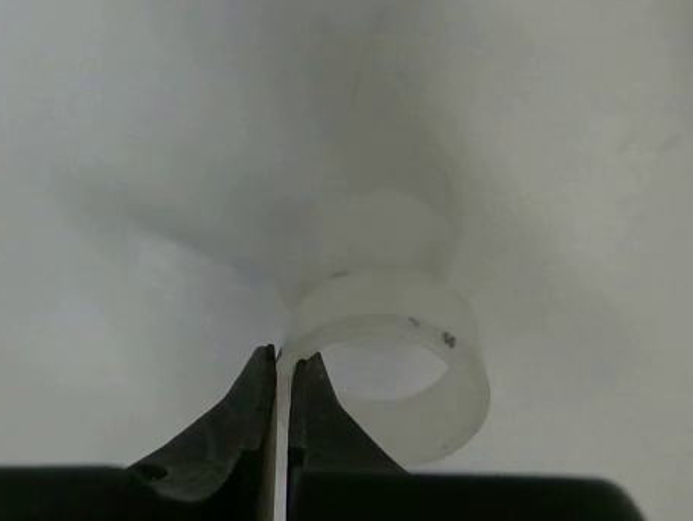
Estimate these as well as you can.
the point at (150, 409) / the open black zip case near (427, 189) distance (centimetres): No open black zip case in this image.
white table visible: Yes.
